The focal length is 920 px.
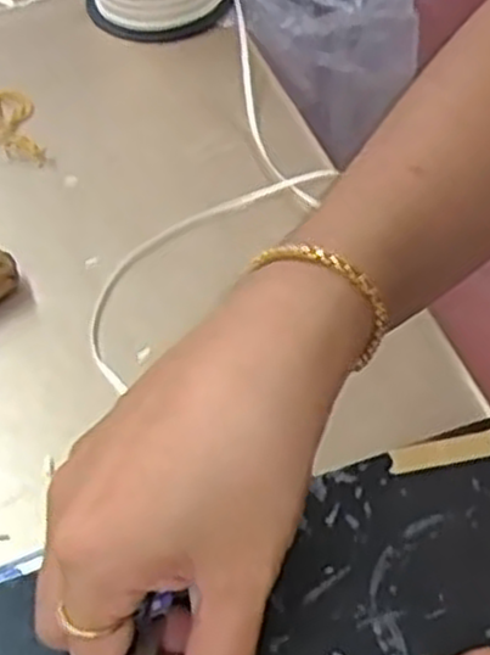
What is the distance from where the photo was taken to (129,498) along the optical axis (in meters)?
0.249

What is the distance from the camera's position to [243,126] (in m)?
0.494

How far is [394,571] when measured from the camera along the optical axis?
0.319 m

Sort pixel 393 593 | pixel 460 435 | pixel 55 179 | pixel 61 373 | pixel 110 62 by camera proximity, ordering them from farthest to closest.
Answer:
1. pixel 110 62
2. pixel 55 179
3. pixel 61 373
4. pixel 460 435
5. pixel 393 593

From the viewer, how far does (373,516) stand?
0.334 m

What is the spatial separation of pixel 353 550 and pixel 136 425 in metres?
0.107

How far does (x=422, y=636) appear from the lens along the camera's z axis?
30.5 cm

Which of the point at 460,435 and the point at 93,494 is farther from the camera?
the point at 460,435

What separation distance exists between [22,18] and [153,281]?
249mm

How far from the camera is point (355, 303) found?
10.42 inches

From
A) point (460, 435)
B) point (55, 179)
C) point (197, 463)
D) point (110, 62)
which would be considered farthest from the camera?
point (110, 62)

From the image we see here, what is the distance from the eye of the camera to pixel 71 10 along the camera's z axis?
0.588 m

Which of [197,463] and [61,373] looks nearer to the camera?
[197,463]

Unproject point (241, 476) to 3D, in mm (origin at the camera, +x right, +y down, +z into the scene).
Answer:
(-1, 39, 247)

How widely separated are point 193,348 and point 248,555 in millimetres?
59

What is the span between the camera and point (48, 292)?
42.9cm

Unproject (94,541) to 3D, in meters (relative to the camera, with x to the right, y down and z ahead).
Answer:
(-0.041, 0.058, 0.249)

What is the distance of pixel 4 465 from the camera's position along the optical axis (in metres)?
0.370

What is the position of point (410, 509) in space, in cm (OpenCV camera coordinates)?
(5.8, 6.5, 33.6)

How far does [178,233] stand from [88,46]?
0.586 ft

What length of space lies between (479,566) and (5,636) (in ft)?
0.524

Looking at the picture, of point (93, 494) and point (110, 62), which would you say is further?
point (110, 62)

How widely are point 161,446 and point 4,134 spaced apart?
31.0cm
